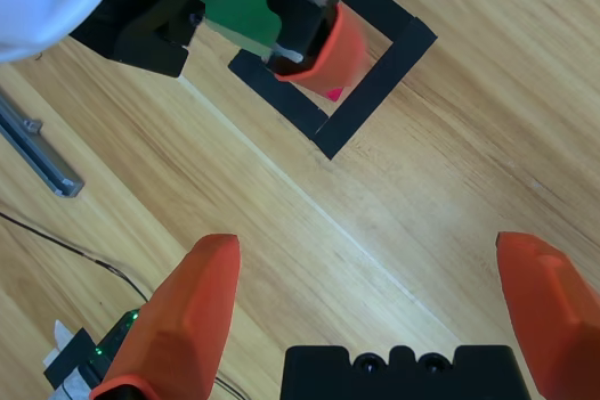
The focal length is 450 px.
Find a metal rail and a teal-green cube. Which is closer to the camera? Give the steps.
Metal rail: at (31, 139), depth ≈ 33.7 cm
Teal-green cube: at (241, 0), depth ≈ 13.2 cm
Compare the depths: 13.2 < 33.7
Answer: teal-green cube
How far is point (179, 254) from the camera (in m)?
0.324
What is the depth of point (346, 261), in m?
0.294
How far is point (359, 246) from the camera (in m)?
0.292
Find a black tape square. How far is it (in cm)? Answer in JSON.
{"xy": [375, 83], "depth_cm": 28.7}
